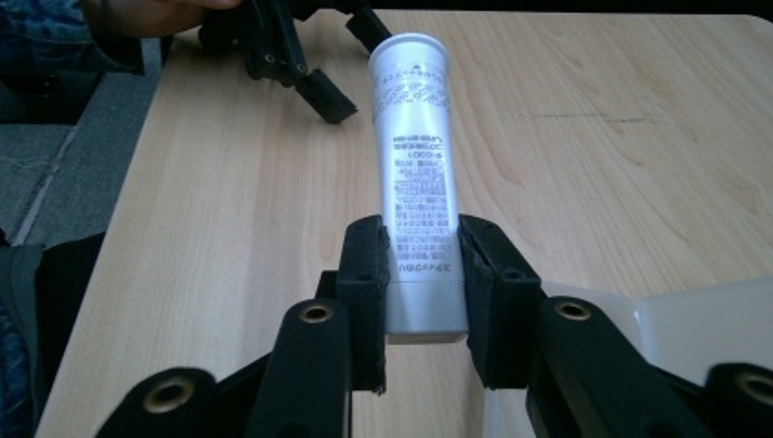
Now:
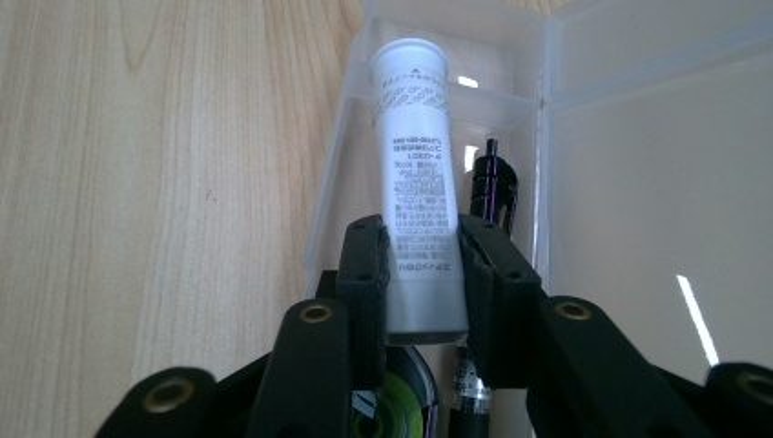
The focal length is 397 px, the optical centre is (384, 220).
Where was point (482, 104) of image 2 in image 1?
hidden
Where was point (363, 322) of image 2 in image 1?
on the gripper
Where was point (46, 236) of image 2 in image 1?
out of view
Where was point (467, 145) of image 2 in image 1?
hidden
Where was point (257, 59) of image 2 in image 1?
hidden
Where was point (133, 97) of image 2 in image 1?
hidden
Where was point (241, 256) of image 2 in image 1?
out of view
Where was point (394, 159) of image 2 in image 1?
moved
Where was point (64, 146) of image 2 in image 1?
hidden
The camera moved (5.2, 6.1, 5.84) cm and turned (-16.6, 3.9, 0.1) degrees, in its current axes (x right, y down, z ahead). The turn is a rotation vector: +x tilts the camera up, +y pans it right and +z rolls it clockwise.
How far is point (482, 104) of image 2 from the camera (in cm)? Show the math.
Same point in image 1: hidden, so can't triangulate
Depth ≈ 15.6 cm
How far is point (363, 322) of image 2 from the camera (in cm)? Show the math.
Same point in image 1: it moves with the camera, so can't triangulate
Depth ≈ 7.4 cm
